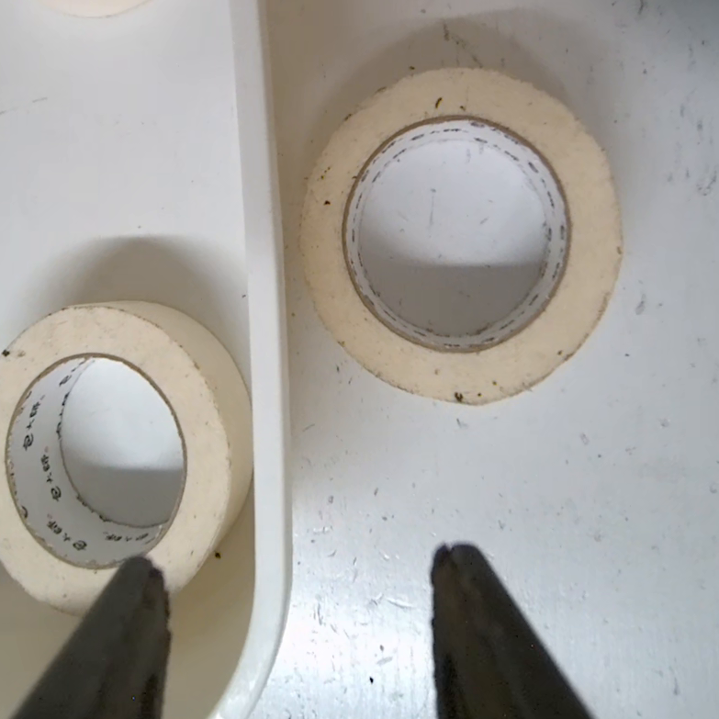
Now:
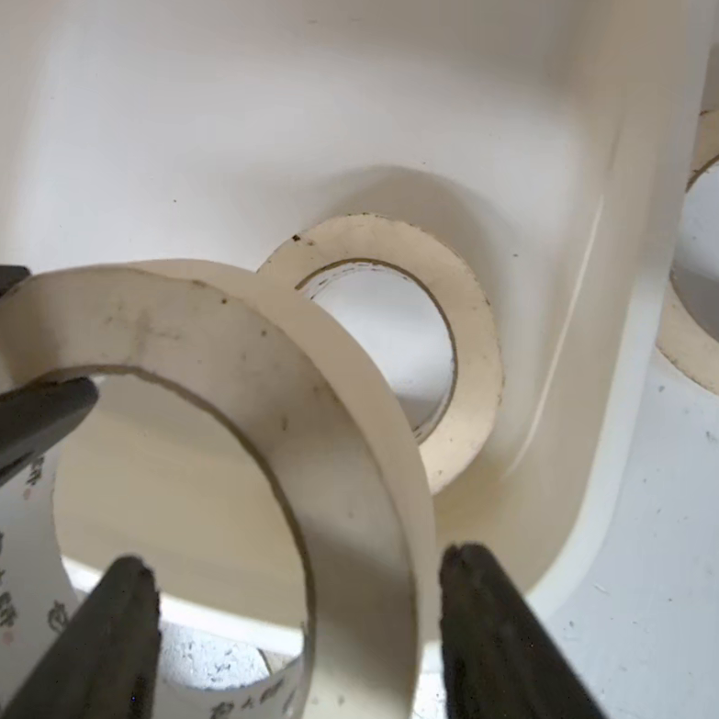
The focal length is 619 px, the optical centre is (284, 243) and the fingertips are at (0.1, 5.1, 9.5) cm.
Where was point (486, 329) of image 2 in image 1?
[200, 393]
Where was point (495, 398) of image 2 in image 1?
[224, 460]
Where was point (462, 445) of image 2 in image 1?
[205, 519]
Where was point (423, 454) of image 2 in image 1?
[158, 552]
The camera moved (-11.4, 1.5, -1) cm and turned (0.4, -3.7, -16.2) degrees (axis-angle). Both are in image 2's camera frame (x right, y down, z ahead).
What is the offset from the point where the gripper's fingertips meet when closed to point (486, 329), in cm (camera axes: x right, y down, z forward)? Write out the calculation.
Match in image 1: (200, 393)
Lens distortion: small
With the camera's turn undone = (200, 393) rotated by (-0.4, 3.7, 16.2) degrees = (201, 373)
Shift in x = 201 - 486 = -285 px
Pixels from centre = 201 - 284 = -83 px
Depth = (focal length * move right - pixels from centre * move ahead) / shift = (619 * (-11.4) - (-83) * (-1)) / (-285) = (-7056.6 - 83) / (-285) = -7139.6 / (-285) = 25.1 cm
Right of the camera ~ 8.2 cm
Down from the camera ~ 3.2 cm
Offset = (right, down, depth) - fingertips = (8.2, 3.2, 25.1) - (0.1, 5.1, 9.5) = (8.1, -1.9, 15.6) cm
Between the fingers? no
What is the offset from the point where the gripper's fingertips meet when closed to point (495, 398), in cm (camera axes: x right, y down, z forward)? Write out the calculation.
Match in image 1: (224, 460)
Lens distortion: small
With the camera's turn undone = (224, 460) rotated by (-0.4, 3.7, 16.2) degrees = (205, 444)
Shift in x = 205 - 495 = -290 px
Pixels from centre = 205 - 284 = -79 px
Depth = (focal length * move right - pixels from centre * move ahead) / shift = (619 * (-11.4) - (-79) * (-1)) / (-290) = (-7056.6 - 79) / (-290) = -7135.6 / (-290) = 24.6 cm
Right of the camera ~ 8.4 cm
Down from the camera ~ 5.8 cm
Offset = (right, down, depth) - fingertips = (8.4, 5.8, 24.6) - (0.1, 5.1, 9.5) = (8.3, 0.7, 15.1) cm
Between the fingers? no
